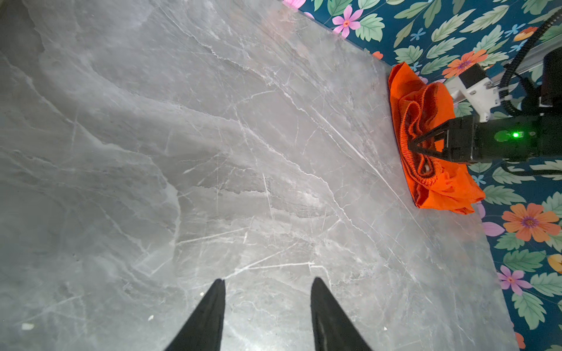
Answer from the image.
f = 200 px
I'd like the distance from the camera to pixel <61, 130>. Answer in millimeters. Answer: 156 mm.
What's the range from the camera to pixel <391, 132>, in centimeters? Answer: 39.7 cm.
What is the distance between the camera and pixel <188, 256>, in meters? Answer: 0.177 m.
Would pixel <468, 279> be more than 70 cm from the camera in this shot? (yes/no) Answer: No.
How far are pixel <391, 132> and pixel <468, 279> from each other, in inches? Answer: 12.8 in.
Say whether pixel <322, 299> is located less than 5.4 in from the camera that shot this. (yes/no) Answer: Yes.
